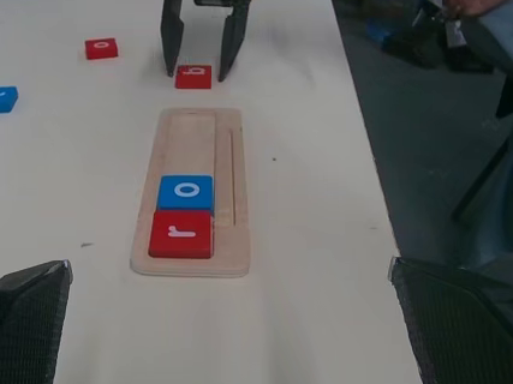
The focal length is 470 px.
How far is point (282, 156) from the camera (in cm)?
33.6
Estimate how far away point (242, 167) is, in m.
0.325
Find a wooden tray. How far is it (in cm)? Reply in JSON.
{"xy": [198, 142], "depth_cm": 35.3}
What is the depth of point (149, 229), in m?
0.277
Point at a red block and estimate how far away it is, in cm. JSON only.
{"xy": [183, 234], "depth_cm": 26.1}
